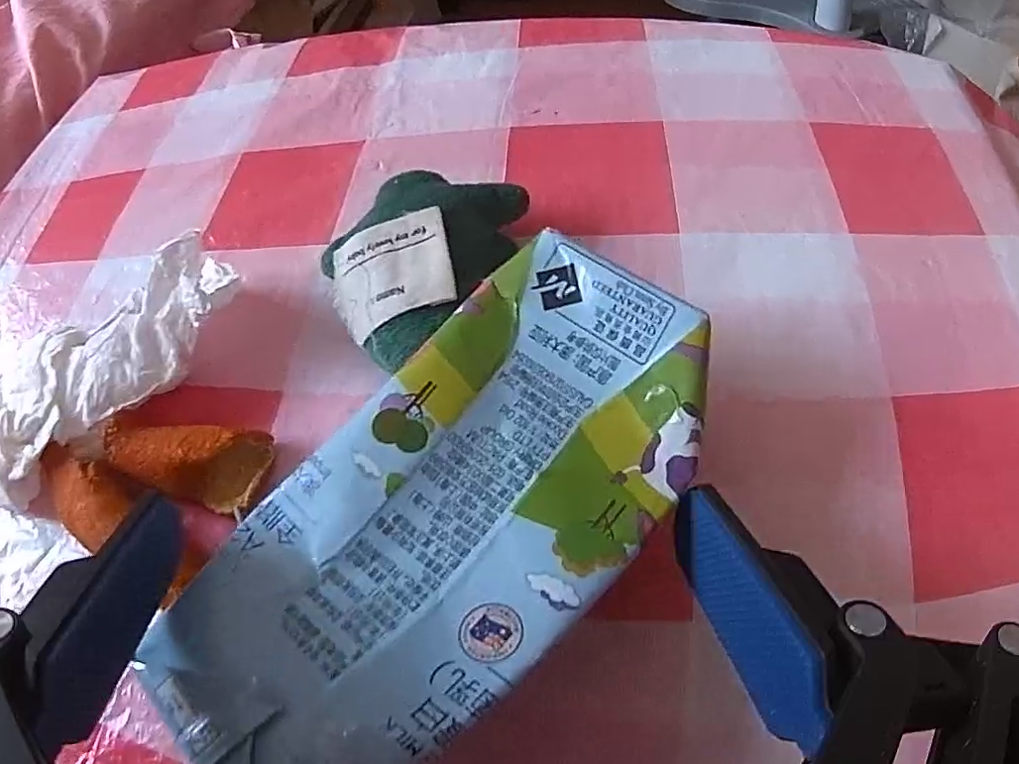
Counting items across the picture from one side, which side, left or right, should you count from for the white label @ (391, 268) to be counted after the white tissue @ (71, 380)? Left.
Leave the leftmost of the two items and take the other. Which one gets taken, the white label @ (391, 268) or the white tissue @ (71, 380)? The white label.
